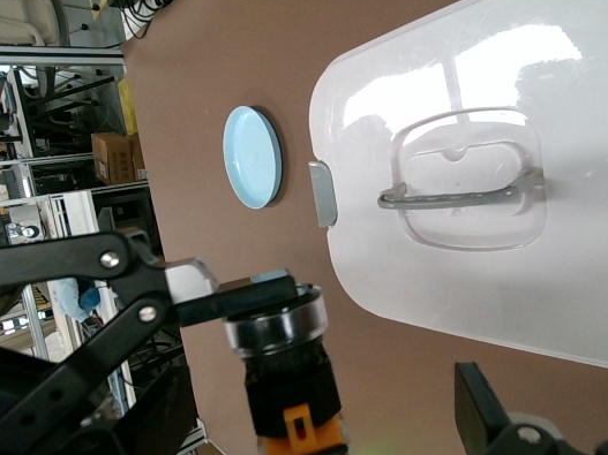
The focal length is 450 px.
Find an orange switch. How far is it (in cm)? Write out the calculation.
Position in the image: (287, 373)
Edge pixels: (247, 398), (336, 382)
Apparent size = sqrt((336 - 247)**2 + (398 - 382)**2) = 90 px
Physical size ~ 3.0 cm
Distance = focal length * physical size / apparent size = 450 * 3.0 / 90 = 15.0 cm
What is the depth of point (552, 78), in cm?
25.2
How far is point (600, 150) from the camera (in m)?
0.240
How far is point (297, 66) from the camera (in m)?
0.675
